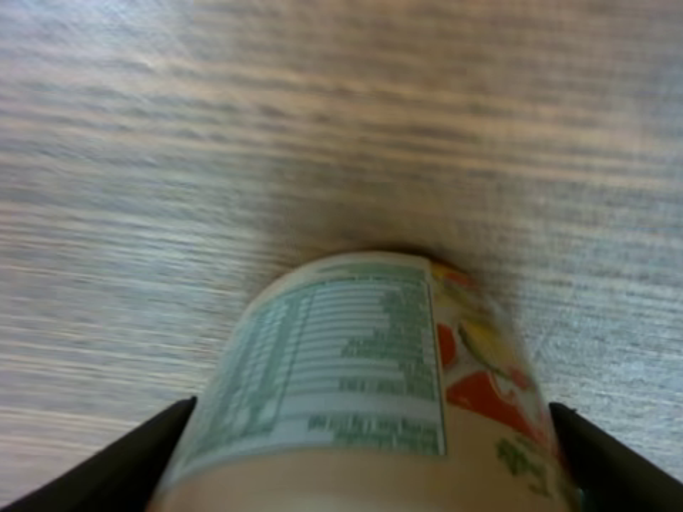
Looking at this photo, what's the depth of the point at (329, 337)?

7.1 centimetres.

What is the depth value of the point at (26, 330)?

11.9 centimetres.

Which of these two is further from the camera: the point at (635, 444), the point at (601, 295)?

The point at (635, 444).

